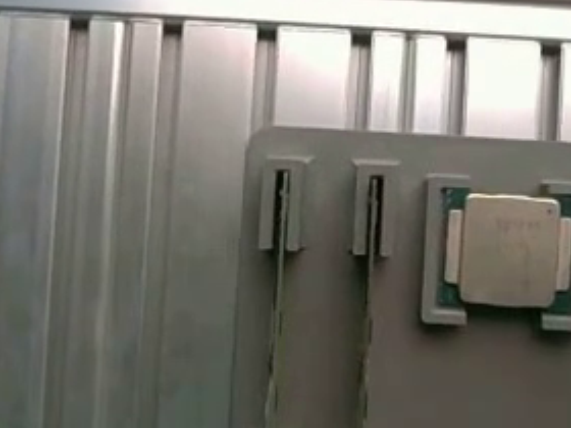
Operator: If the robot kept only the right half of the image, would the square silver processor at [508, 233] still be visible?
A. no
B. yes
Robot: B.
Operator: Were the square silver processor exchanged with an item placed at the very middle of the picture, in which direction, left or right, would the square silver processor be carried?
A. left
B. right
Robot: A.
